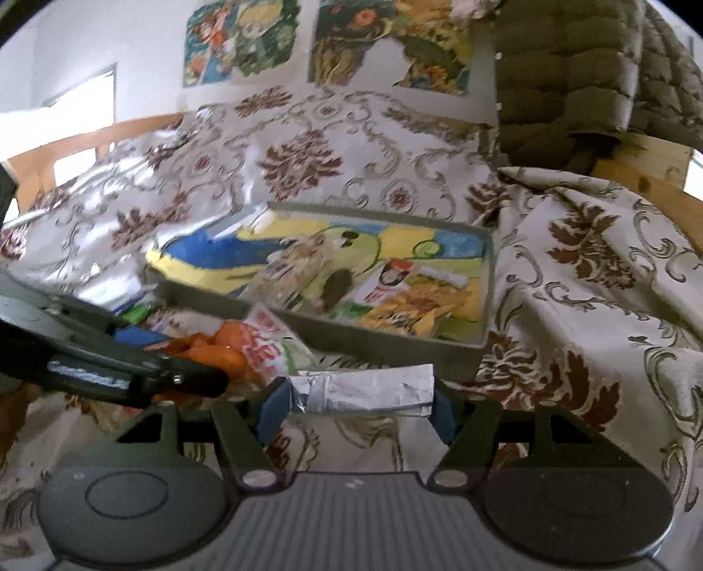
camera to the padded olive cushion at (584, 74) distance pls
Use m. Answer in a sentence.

Along the camera's viewing axis, the padded olive cushion at (584, 74) is 0.352 m out.

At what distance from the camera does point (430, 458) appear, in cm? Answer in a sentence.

Point (430, 458) is at a depth of 16.1 cm.

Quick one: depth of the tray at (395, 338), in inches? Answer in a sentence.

In this image, the depth of the tray at (395, 338) is roughly 8.8 in.

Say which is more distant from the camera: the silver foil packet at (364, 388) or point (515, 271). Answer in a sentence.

Of the silver foil packet at (364, 388) and point (515, 271), the one with the larger depth is point (515, 271).

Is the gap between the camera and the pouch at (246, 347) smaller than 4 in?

No

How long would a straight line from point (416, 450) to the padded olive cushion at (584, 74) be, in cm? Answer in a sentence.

The 3D distance between point (416, 450) and the padded olive cushion at (584, 74) comes to 63.4 cm.

